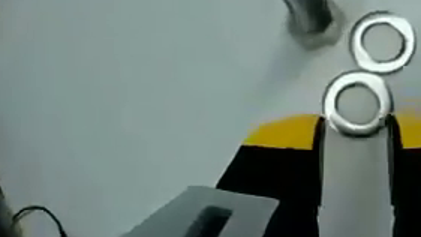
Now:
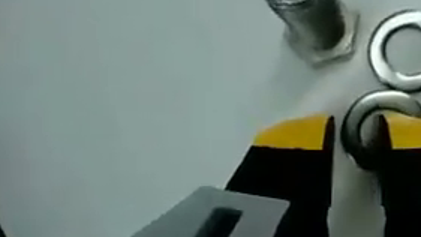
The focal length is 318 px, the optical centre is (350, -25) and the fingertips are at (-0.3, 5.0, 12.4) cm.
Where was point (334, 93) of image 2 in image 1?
[320, 71]
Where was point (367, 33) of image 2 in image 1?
[350, 26]
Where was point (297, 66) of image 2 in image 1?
[293, 48]
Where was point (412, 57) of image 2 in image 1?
[385, 47]
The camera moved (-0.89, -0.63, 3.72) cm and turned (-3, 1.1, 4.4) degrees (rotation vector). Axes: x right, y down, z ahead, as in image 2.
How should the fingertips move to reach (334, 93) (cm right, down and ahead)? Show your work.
In image 1: (320, 71)
Lens distortion: small
Without the rotation = (320, 71) rotated by (3, -1.1, -4.4) degrees = (321, 55)
Parallax in y = 55 − 93 = -38 px
Pixels from centre = 55 − (-25) = 80 px
Depth = (focal length × move down − pixels from centre × move ahead) / parallax = (318 × (-0.63) − 80 × 3.72) / (-38) = (-200.34 − 297.6) / (-38) = -497.94 / (-38) = 13.1 cm
Right of the camera ≈ -0.7 cm
Down from the camera ≈ 5.1 cm
From the fingertips = (right, down, depth) − fingertips = (-0.7, 5.1, 13.1) − (-0.3, 5.0, 12.4) = (-0.4, 0.1, 0.7) cm
Would the fingertips close on that exact spot? maybe
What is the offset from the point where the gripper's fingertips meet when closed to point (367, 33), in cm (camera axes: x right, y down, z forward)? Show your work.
In image 1: (350, 26)
Lens distortion: small
Without the rotation = (350, 26) rotated by (3, -1.1, -4.4) degrees = (347, 9)
Parallax in y = 9 − 33 = -24 px
Pixels from centre = 9 − (-25) = 34 px
Depth = (focal length × move down − pixels from centre × move ahead) / parallax = (318 × (-0.63) − 34 × 3.72) / (-24) = (-200.34 − 126.48) / (-24) = -326.82 / (-24) = 13.6 cm
Right of the camera = (x − centre x) × depth / focal length = (367 − 350) × 13.6 / 318 = 0.7 cm
Down from the camera = (y − centre y) × depth / focal length = (33 − (-25)) × 13.6 / 318 = 2.5 cm
From the fingertips = (right, down, depth) − fingertips = (0.7, 2.5, 13.6) − (-0.3, 5.0, 12.4) = (1.0, -2.5, 1.2) cm
Would the fingertips close on that exact spot? no
